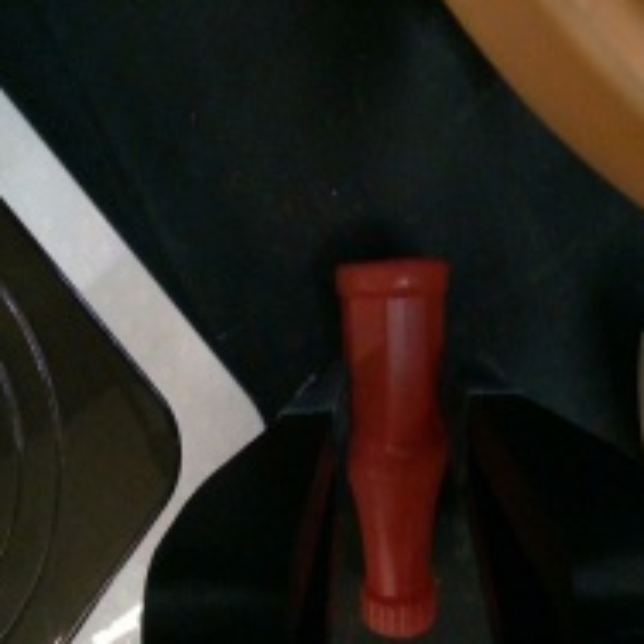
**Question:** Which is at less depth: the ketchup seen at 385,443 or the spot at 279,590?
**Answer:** the spot at 279,590

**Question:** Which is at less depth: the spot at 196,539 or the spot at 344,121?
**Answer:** the spot at 196,539

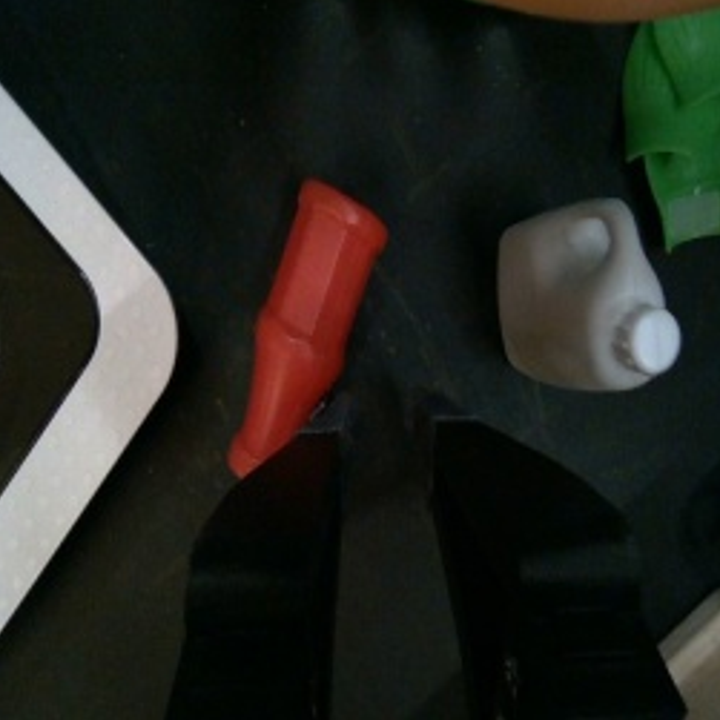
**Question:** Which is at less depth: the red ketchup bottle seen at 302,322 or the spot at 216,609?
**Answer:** the spot at 216,609

